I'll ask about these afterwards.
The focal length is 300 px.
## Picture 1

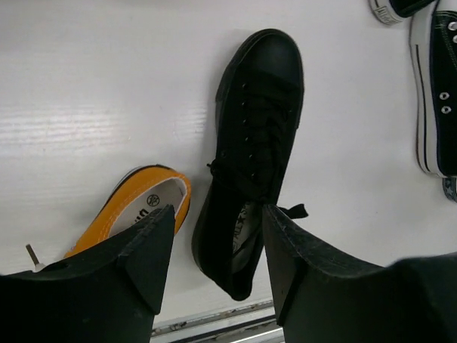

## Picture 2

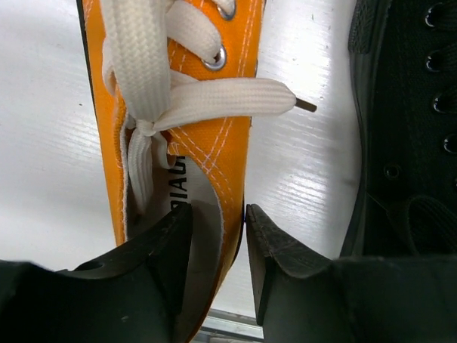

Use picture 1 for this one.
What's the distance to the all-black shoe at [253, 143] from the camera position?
26.3 centimetres.

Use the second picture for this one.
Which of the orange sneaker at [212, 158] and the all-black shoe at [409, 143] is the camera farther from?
The all-black shoe is farther.

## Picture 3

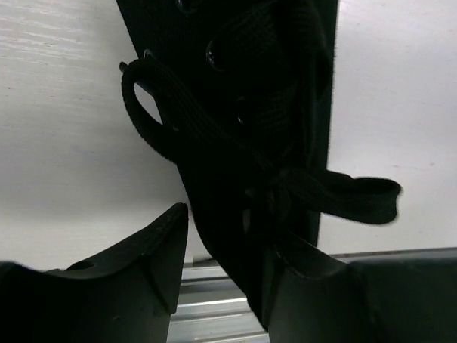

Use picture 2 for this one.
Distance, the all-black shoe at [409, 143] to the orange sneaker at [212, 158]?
Estimated: 8.6 centimetres.

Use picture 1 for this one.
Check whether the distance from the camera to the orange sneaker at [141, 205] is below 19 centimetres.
No

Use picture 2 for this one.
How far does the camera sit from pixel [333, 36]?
It's roughly 15.3 centimetres from the lens.

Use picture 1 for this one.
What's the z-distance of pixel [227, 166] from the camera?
25.9 centimetres, roughly.

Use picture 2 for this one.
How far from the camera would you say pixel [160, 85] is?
Maybe 8.0 centimetres.

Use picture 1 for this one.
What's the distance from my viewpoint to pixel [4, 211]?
Close to 24.2 centimetres.

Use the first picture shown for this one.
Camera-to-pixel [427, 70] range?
About 37.7 centimetres from the camera.

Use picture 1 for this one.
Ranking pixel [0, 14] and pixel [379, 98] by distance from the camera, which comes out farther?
That's pixel [379, 98].

